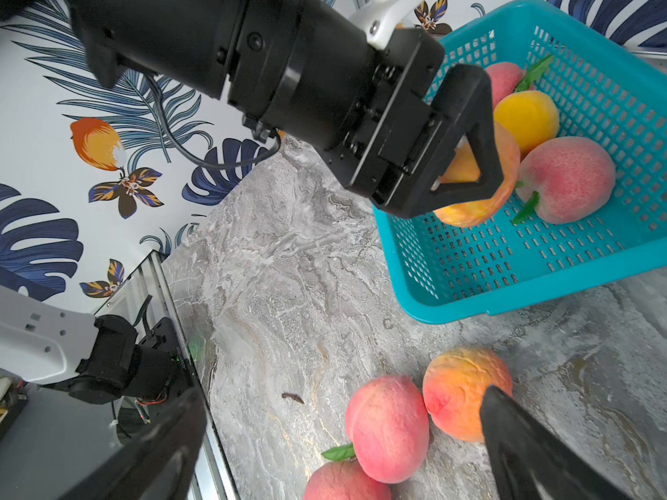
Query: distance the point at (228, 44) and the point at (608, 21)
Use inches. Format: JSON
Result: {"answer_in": 21.9}
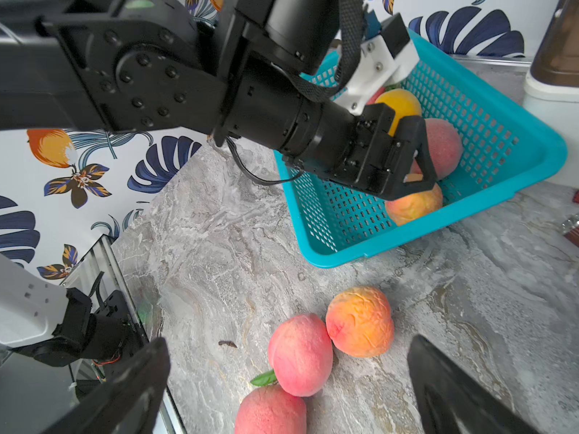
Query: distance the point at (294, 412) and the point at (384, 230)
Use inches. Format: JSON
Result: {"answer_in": 9.2}
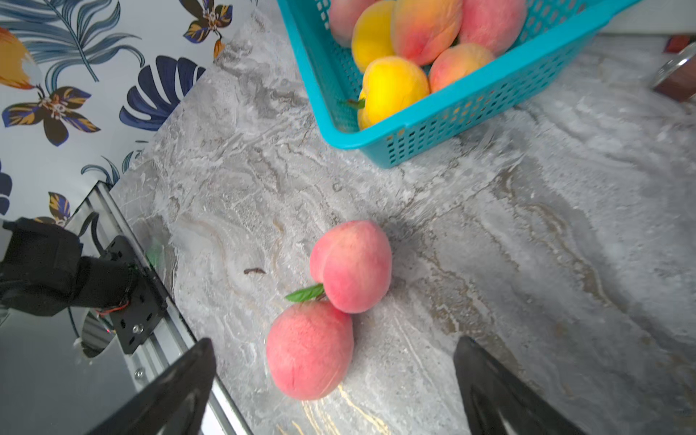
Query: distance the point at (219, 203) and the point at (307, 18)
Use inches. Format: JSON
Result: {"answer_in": 11.9}
